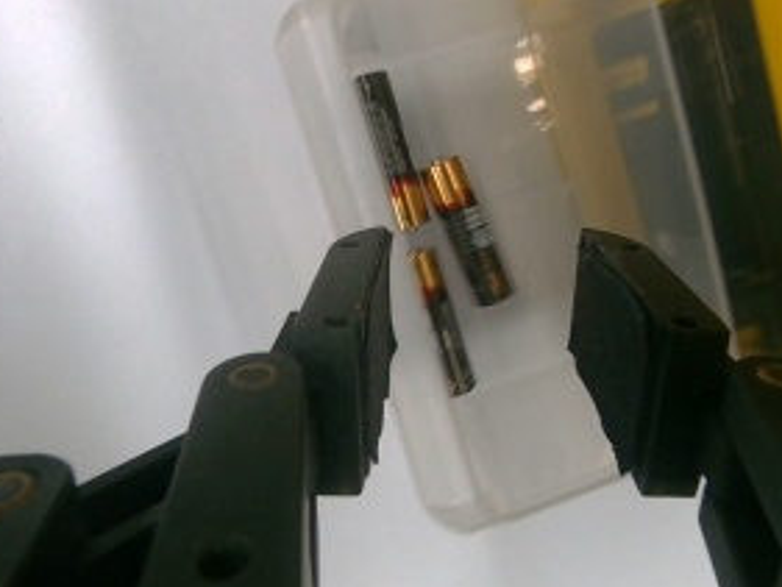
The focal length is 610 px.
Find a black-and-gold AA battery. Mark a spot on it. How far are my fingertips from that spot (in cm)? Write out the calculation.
Where the fingertips would meet: pixel (483, 299), depth ≈ 11.2 cm
Black-and-gold AA battery: pixel (446, 182), depth ≈ 20.5 cm
Forward = object depth - fingertip depth = 20.5 - 11.2 = 9.3 cm
Right of the fingertips ≈ -0.5 cm
Down from the fingertips ≈ -3.4 cm
Straight-line distance = sqrt(forward^2 + right^2 + down^2) = sqrt(9.3^2 + (-0.5)^2 + (-3.4)^2) = 9.9 cm
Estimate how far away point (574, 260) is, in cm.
24.0
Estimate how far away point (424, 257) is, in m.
0.20
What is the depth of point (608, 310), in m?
0.09
